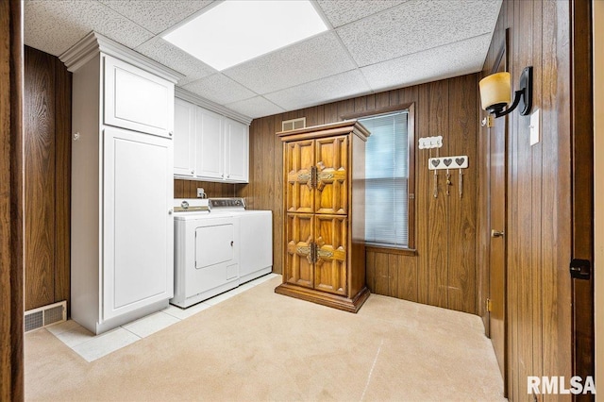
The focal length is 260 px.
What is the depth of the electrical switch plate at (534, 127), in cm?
107.6
